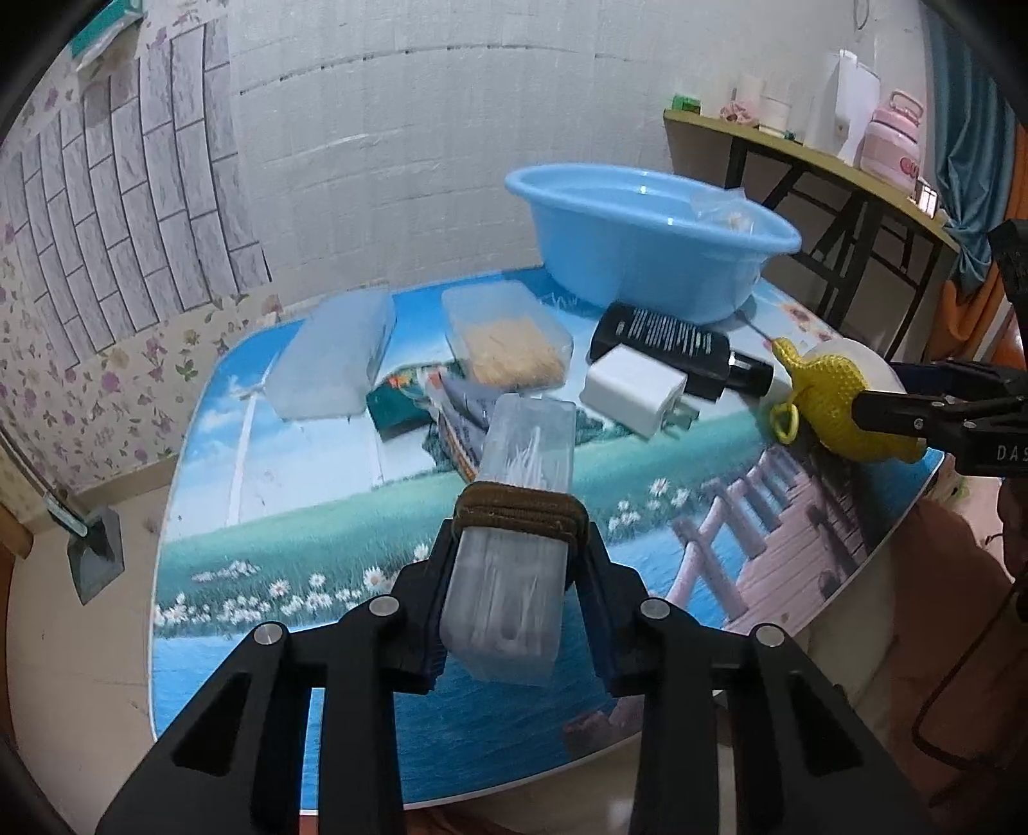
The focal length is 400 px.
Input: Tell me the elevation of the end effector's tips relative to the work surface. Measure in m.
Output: 0.032 m
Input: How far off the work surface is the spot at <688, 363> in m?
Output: 0.022 m
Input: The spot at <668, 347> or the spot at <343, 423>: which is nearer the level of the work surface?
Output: the spot at <343, 423>
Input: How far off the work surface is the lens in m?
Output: 0.149 m
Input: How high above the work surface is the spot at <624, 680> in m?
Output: 0.072 m
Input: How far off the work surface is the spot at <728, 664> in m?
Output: 0.075 m
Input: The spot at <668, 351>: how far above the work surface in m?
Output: 0.023 m
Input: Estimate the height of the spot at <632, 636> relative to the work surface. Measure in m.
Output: 0.070 m
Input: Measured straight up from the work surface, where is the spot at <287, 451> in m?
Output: 0.000 m
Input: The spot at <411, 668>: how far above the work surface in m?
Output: 0.075 m
